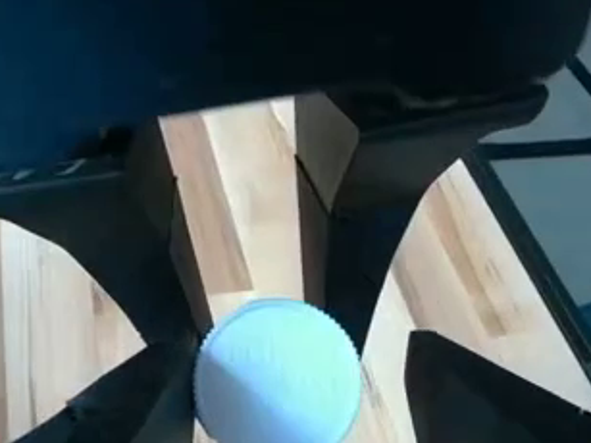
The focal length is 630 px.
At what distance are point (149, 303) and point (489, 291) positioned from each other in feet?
1.028

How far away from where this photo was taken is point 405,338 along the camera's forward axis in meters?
0.350

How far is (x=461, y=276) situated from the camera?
38.8 centimetres

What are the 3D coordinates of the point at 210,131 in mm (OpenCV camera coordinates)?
(-57, -59, 414)

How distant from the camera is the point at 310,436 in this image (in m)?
0.094

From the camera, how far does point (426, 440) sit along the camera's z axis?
96 millimetres

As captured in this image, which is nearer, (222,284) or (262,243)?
(222,284)

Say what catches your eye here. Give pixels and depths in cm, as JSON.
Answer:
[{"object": "cap", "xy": [276, 384], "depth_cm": 9.5}]

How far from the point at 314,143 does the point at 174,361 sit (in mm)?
46

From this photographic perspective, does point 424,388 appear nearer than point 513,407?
No

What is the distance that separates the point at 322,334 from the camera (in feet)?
0.317

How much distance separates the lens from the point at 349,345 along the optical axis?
0.097 metres

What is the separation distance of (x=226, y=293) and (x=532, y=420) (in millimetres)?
274

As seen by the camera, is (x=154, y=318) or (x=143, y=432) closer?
(x=143, y=432)

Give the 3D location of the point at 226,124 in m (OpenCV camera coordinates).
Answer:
(-0.047, -0.065, 0.421)

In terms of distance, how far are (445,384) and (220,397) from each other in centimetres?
3.4

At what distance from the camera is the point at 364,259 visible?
0.383ft

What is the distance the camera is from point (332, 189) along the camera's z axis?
0.353ft
